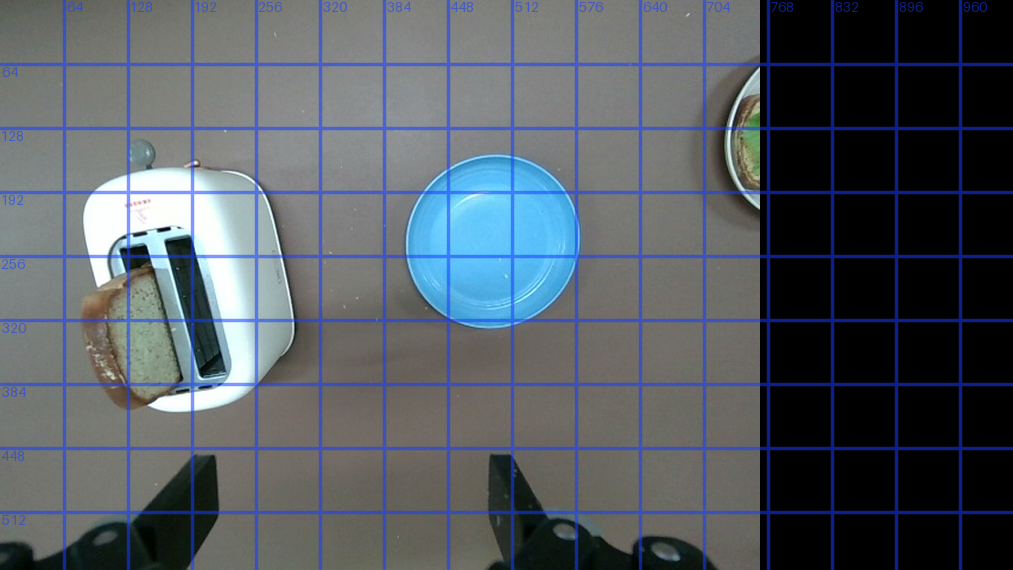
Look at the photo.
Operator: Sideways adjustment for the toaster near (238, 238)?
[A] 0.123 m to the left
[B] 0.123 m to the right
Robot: [A] 0.123 m to the left
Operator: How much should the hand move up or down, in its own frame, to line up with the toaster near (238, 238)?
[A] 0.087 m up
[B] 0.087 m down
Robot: [A] 0.087 m up
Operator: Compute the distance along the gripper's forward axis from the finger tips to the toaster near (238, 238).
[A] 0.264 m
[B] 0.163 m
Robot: [A] 0.264 m
